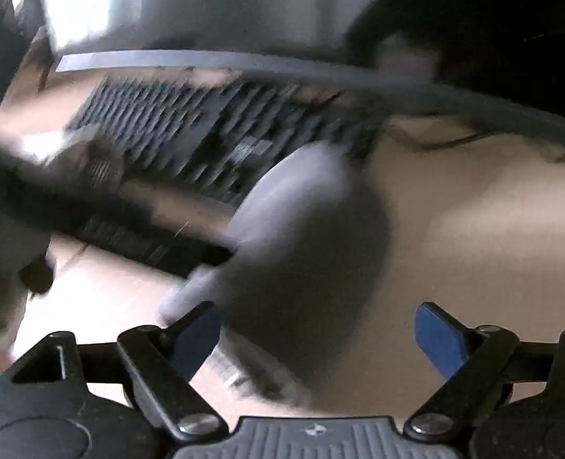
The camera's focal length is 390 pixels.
**Is the point at (x=564, y=329) nearer to the point the photo was taken from than the point at (x=550, y=262)?**
Yes

**Is the point at (x=179, y=206) nearer to the point the photo was taken from than the point at (x=411, y=251)?**
No

**Is the point at (x=233, y=262) nearer to the point the photo was taken from than the point at (x=72, y=271)?**
Yes

**Give me the range from the camera to the point at (x=380, y=312). [meters]**
0.241 meters

**Estimate, in the real 3D scene, the distance from the point at (x=179, y=206) to the point at (x=564, y=329). [meters]**
0.324 meters

